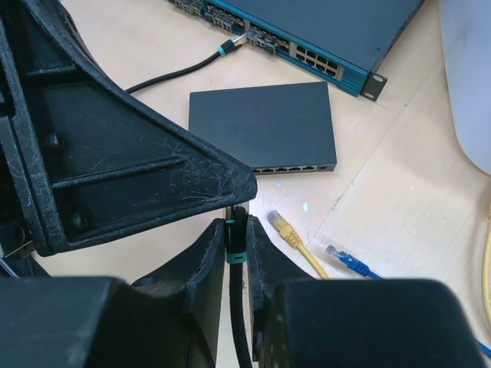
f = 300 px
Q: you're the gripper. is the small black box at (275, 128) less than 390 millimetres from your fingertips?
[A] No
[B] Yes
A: B
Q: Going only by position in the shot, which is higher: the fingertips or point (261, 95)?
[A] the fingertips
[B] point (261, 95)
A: B
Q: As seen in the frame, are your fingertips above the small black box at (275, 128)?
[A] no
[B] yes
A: A
